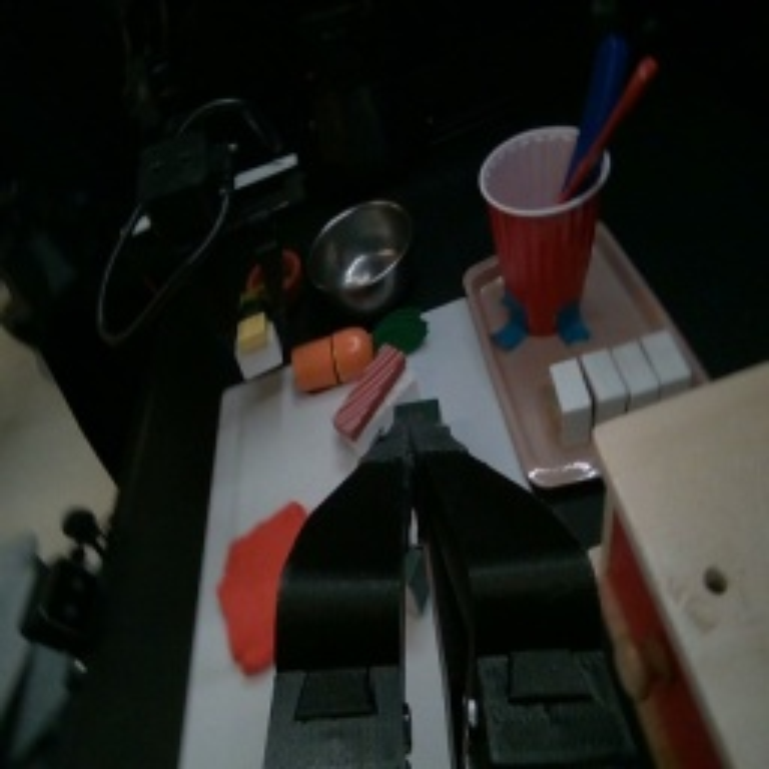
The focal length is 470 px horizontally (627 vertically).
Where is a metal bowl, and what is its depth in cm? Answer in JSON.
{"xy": [367, 247], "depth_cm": 54.2}
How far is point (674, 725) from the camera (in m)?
0.225
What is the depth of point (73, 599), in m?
0.378
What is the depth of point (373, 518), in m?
0.089
